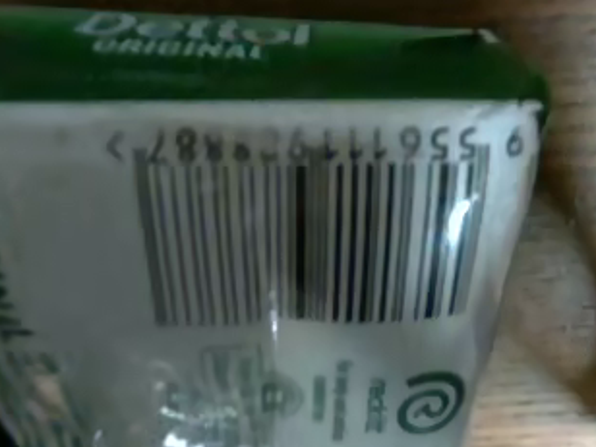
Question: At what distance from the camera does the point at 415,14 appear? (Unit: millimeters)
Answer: 67 mm

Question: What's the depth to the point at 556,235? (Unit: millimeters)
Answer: 80 mm

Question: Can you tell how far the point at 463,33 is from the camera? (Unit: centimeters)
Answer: 6.3 cm

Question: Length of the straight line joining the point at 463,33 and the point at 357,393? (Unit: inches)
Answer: 1.5 in

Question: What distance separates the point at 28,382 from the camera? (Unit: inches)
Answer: 2.5 in

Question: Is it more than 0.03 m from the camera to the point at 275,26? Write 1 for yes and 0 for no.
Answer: 1

